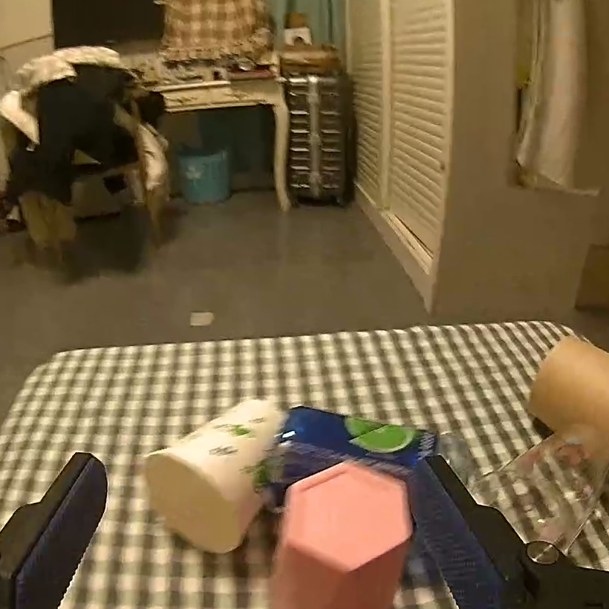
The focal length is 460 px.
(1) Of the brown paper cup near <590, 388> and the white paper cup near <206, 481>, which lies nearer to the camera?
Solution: The white paper cup
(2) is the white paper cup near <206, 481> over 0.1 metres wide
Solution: Nope
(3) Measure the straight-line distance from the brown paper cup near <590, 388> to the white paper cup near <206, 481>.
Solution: 0.261 metres
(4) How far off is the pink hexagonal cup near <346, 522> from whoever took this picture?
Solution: 0.164 metres
